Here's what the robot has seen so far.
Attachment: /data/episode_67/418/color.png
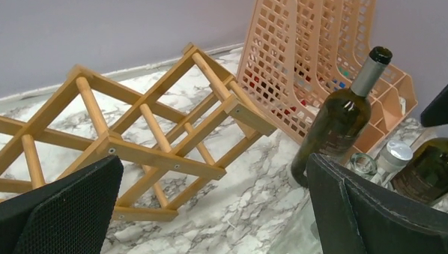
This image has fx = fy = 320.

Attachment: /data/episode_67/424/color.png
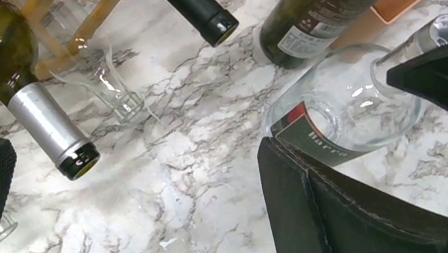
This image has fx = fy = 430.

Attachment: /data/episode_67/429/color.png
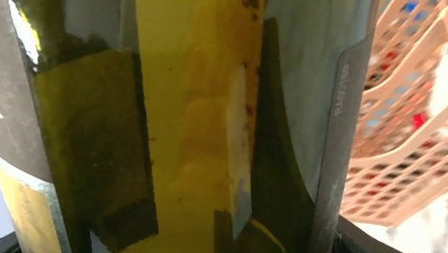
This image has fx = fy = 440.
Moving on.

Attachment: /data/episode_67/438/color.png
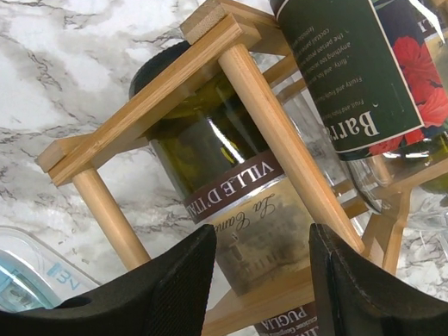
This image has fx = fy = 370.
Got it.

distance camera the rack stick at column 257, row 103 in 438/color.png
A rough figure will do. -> 160 mm
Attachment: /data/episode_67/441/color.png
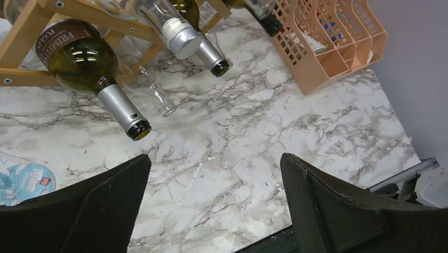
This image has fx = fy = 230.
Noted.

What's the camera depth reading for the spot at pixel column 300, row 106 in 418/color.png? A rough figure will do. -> 636 mm
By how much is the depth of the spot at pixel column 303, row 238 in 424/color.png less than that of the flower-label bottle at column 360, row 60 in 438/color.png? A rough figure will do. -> 28 mm
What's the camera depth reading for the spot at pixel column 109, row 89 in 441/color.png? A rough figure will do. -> 267 mm
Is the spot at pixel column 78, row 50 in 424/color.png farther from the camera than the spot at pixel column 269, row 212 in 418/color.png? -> no
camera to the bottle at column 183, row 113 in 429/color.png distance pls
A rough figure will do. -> 61 mm
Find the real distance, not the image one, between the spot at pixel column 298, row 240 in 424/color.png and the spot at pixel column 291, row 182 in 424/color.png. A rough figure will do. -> 15 mm
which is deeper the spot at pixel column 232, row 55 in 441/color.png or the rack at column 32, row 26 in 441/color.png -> the spot at pixel column 232, row 55 in 441/color.png
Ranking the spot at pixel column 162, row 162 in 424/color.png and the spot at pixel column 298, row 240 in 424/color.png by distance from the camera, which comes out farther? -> the spot at pixel column 162, row 162 in 424/color.png
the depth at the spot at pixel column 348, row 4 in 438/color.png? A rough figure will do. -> 140 mm
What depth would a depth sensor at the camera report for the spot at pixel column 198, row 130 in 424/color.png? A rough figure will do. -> 475 mm
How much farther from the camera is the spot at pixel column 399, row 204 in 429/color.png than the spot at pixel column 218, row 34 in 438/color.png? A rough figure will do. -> 339 mm
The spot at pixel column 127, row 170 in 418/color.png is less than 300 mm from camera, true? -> no
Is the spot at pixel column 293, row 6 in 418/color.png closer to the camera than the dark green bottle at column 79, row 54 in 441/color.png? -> no
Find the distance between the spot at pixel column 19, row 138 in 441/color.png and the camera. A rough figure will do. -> 358 mm
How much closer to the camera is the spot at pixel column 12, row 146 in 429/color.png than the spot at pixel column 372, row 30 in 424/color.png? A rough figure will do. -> 428 mm
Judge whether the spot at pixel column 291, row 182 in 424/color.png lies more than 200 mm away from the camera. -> no
